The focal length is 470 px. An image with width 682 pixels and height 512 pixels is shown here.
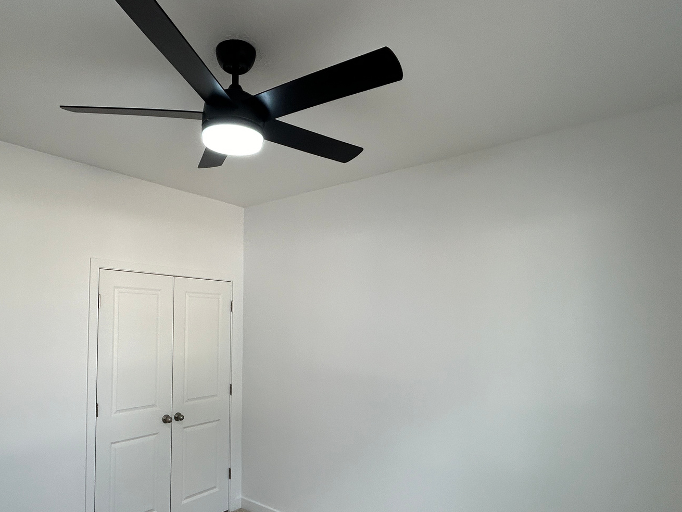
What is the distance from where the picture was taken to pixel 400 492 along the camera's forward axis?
2.95 meters

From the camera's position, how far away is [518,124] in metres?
2.65

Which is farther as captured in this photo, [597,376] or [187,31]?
[597,376]

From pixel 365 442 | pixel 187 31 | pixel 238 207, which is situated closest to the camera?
pixel 187 31

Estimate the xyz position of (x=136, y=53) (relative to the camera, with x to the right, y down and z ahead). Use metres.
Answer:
(-0.79, -0.76, 1.80)

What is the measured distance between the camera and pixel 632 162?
2.54 m

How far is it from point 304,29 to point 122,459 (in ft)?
9.16

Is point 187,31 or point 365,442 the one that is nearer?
point 187,31

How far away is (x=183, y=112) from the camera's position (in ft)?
5.36

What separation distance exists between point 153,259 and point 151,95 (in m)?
1.46

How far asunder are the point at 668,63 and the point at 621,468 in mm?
1786

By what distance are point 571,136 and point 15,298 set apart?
3.15 meters

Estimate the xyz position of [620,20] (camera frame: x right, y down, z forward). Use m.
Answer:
(0.93, -0.79, 1.86)

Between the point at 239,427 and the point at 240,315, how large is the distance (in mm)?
955

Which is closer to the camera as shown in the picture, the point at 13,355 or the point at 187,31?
the point at 187,31

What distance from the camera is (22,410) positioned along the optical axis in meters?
2.38

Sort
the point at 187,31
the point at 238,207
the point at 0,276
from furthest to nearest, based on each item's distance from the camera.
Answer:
the point at 238,207 > the point at 0,276 > the point at 187,31

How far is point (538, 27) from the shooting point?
1876 millimetres

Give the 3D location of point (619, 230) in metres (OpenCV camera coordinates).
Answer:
(1.33, -0.10, 2.52)

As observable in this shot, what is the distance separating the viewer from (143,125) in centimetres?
236

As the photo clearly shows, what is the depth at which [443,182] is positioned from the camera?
308 centimetres

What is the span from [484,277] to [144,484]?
265cm

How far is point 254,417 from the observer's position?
12.3 ft
